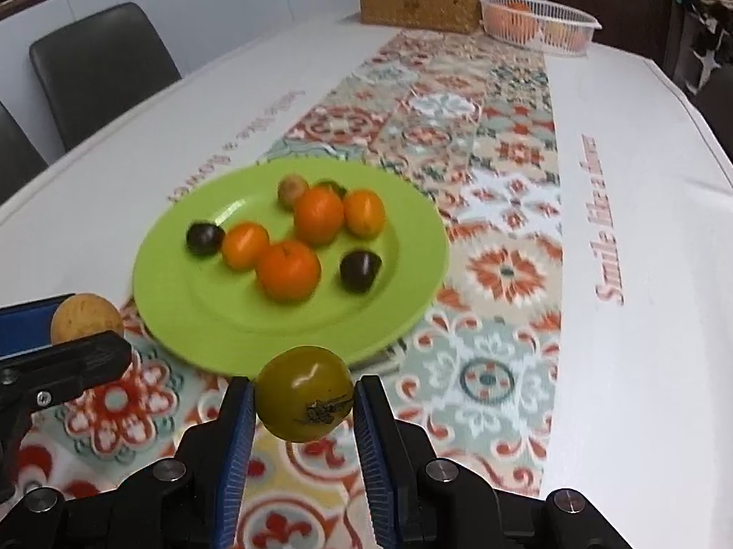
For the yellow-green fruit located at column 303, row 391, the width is 0.03 m.
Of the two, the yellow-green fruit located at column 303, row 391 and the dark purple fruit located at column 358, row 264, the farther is the dark purple fruit.
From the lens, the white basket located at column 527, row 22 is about 0.64 m away.
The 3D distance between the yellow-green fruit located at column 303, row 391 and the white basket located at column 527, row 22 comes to 0.84 m.
